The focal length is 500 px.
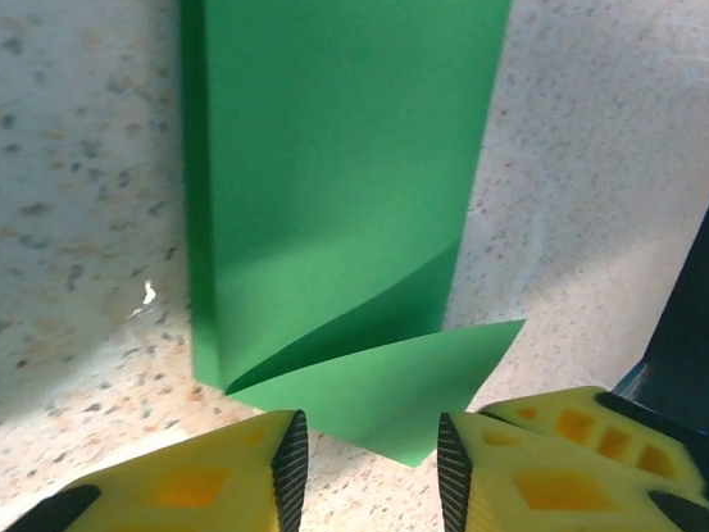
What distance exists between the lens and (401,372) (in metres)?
0.146

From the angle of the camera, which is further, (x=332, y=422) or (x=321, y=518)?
(x=321, y=518)

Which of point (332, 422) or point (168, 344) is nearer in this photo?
point (168, 344)

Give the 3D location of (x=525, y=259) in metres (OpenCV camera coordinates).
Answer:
(0.078, -0.003, 0.225)

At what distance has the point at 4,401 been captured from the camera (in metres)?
0.087

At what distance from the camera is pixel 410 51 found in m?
0.121

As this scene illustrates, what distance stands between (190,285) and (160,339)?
0.013 metres

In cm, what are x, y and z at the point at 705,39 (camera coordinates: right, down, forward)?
(21.4, -13.8, 29.3)

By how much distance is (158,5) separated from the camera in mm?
79

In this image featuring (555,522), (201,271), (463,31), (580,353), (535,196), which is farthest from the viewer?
(580,353)

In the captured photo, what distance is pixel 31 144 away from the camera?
75mm

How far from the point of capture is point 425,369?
0.151m

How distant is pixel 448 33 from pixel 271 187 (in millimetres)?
65

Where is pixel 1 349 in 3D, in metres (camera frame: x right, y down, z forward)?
(-0.058, 0.014, 0.084)

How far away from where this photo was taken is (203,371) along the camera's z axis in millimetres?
115

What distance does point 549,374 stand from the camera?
333mm

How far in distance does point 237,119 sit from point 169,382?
0.059 meters

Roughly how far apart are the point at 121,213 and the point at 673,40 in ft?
0.946

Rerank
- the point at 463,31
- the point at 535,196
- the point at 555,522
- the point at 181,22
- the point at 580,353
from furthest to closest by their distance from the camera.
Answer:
the point at 580,353
the point at 535,196
the point at 463,31
the point at 181,22
the point at 555,522

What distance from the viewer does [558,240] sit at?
0.246m

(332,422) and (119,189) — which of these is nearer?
(119,189)

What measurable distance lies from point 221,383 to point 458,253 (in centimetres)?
9.5

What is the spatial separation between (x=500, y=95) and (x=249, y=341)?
110mm
